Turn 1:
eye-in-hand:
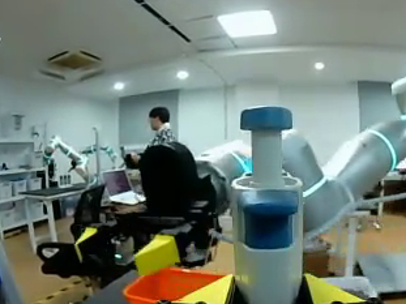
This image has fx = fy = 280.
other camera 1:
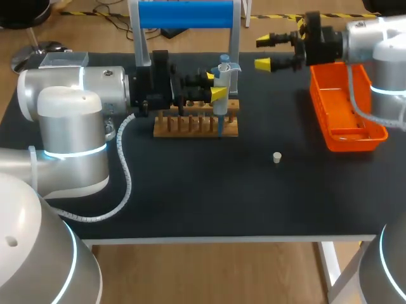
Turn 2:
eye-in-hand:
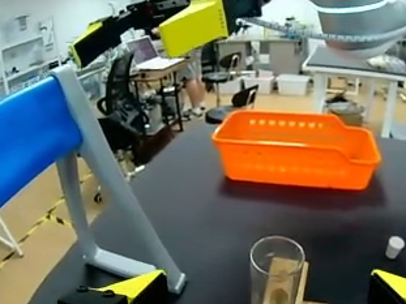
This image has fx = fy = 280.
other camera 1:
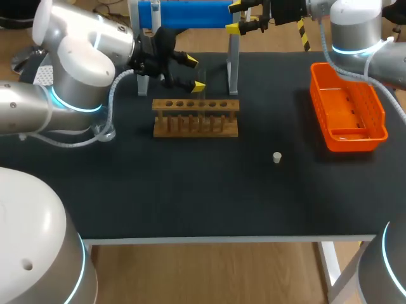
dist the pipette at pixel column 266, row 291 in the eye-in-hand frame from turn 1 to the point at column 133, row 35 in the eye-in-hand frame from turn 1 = 3.64 metres
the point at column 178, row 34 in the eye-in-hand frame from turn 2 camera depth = 0.14 metres
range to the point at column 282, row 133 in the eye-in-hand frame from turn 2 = 0.57 metres
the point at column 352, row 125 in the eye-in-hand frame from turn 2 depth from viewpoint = 1.97 metres
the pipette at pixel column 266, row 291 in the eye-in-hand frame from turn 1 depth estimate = 0.09 metres
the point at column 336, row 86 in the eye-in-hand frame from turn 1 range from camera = 4.73 metres
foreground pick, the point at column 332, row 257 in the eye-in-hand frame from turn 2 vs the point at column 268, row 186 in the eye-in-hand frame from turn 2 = the point at column 332, row 257 in the eye-in-hand frame from turn 2
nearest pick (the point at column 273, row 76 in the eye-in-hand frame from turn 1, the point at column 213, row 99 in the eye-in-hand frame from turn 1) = the point at column 273, row 76 in the eye-in-hand frame from turn 1
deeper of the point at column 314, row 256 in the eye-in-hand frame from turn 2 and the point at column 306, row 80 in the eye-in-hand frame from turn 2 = the point at column 306, row 80 in the eye-in-hand frame from turn 2
